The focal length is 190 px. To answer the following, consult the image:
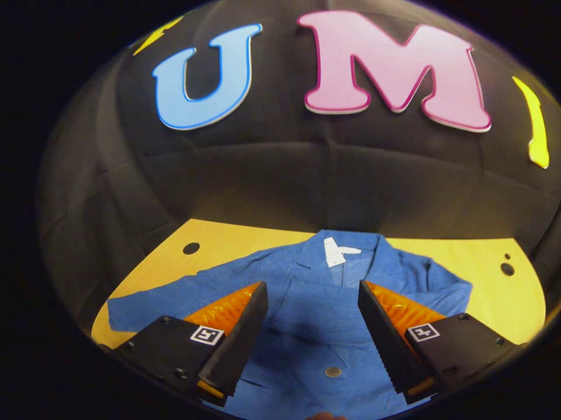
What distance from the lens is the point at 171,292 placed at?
1.031ft

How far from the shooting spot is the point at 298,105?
296 mm

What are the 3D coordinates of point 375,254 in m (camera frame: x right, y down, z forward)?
(0.197, 0.106, 0.347)

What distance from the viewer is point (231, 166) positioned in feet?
1.405

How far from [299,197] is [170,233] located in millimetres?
523

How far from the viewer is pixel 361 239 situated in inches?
15.63

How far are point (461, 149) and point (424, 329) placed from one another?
378 mm

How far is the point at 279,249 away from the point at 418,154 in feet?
1.230

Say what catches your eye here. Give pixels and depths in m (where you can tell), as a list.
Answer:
- dull metallic button [333,371]
- white label [335,252]: 0.377 m

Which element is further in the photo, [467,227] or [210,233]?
[210,233]

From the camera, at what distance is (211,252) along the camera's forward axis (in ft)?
1.469

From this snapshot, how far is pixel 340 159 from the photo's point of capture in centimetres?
33.5

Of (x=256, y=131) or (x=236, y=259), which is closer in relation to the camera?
(x=256, y=131)

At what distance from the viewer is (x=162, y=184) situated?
21.74 inches

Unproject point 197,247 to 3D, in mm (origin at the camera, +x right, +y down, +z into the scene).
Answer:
(-236, 114, 478)

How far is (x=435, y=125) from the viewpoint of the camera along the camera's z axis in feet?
0.700

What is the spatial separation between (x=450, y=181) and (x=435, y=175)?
0.044m

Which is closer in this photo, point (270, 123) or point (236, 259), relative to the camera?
point (270, 123)
